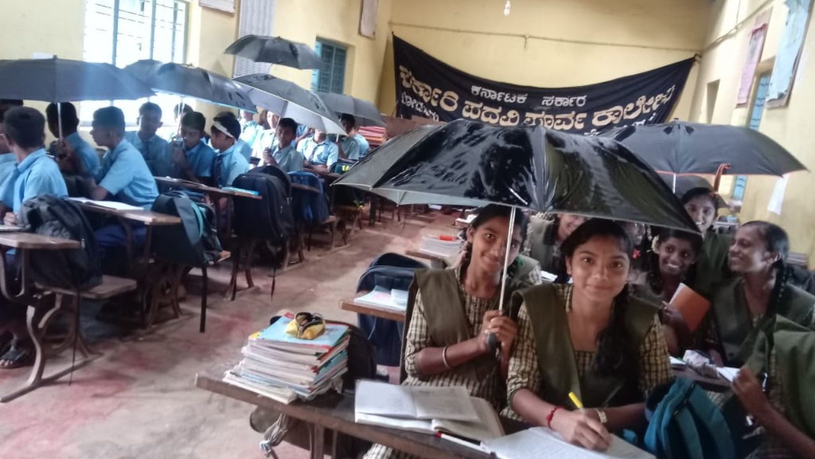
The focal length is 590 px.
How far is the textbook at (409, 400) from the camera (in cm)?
155.6
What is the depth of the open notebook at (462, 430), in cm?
145.5
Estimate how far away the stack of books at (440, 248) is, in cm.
353.5
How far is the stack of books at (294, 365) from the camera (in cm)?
157.3
